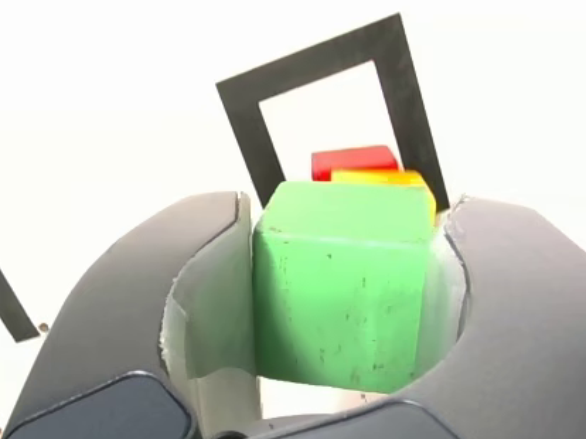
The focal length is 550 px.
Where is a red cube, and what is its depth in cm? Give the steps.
Position in the image: (375, 156)
Edges: (312, 167), (393, 158)
Apparent size = √((393 − 312)² + (167 − 158)²) = 81 px
True size ≈ 4.0 cm
Depth = focal length × true size ÷ apparent size = 550 × 4.0 ÷ 81 = 27.2 cm
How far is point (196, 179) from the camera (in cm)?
30.8
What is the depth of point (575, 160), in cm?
28.2
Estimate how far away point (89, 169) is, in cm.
31.2
